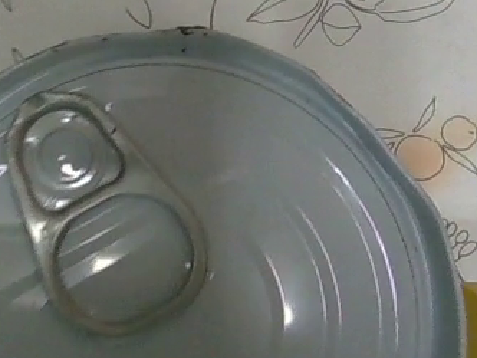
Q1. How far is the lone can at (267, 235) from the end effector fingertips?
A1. approx 1.1 in

